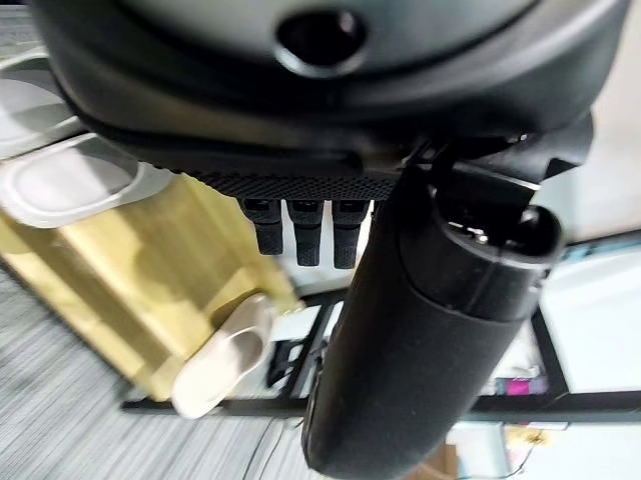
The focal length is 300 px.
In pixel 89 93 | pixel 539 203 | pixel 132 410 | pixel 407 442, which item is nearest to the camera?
pixel 89 93

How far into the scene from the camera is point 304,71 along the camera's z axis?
4.1cm

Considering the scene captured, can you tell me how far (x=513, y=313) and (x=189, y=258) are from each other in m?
0.56

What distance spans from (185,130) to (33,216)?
37.8 cm

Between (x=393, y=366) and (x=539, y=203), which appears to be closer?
(x=393, y=366)

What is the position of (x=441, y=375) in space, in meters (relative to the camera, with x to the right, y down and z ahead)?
(0.021, 0.025, 0.061)

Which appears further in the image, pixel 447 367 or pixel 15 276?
pixel 15 276

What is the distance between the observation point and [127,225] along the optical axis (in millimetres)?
440

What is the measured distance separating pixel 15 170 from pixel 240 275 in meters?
0.37

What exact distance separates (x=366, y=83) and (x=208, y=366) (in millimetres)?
498

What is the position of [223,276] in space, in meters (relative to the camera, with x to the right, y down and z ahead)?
(-0.214, 0.047, 0.579)

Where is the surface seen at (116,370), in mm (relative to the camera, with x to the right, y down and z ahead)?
(-462, 250, 640)

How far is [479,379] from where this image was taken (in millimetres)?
62

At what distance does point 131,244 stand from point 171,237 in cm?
6.9

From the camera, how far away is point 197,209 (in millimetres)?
551

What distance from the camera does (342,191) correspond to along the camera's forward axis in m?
0.09

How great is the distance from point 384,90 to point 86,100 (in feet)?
0.15

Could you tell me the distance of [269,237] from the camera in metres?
0.18

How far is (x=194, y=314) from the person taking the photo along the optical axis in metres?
0.51

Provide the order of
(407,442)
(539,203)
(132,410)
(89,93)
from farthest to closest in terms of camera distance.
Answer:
(132,410) → (539,203) → (407,442) → (89,93)

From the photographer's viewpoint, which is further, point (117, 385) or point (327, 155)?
point (117, 385)

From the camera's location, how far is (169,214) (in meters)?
0.51

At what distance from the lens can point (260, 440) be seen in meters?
0.95
